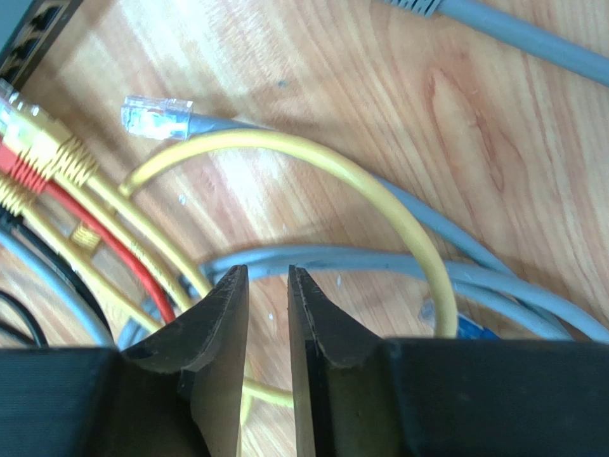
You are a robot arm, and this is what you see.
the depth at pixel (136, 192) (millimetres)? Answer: 167
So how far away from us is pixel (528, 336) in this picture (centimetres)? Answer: 18
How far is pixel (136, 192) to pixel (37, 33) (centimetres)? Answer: 7
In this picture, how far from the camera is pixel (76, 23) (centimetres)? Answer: 14
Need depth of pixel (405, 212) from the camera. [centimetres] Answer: 13
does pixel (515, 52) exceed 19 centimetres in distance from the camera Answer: No.
